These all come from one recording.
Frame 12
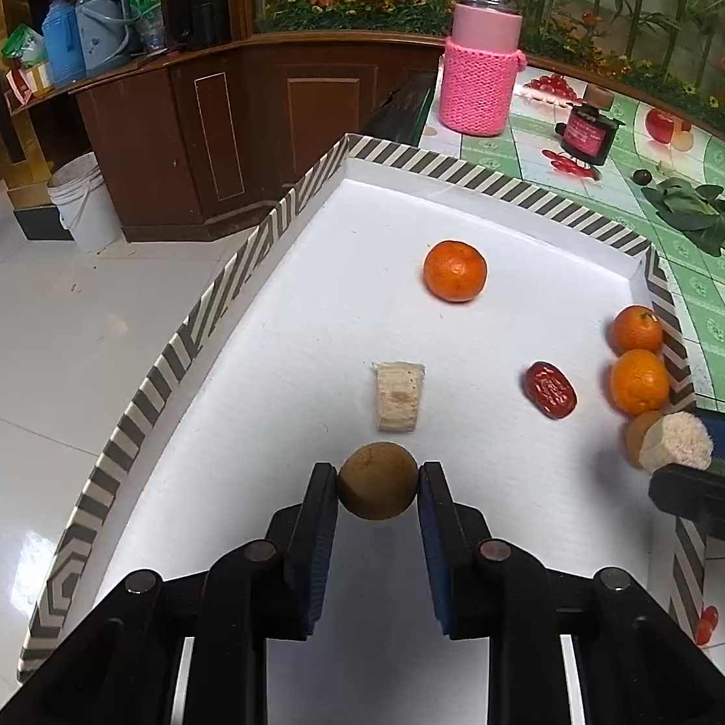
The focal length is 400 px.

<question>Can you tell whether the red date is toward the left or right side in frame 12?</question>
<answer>right</answer>
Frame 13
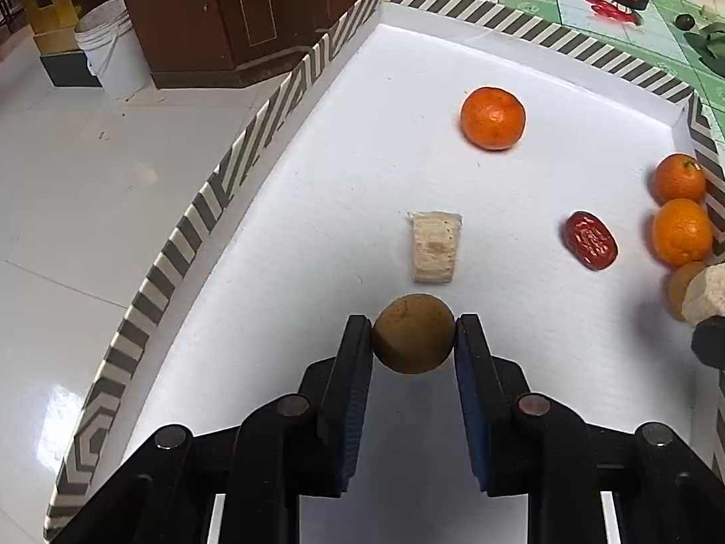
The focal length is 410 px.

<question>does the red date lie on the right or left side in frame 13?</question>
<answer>right</answer>
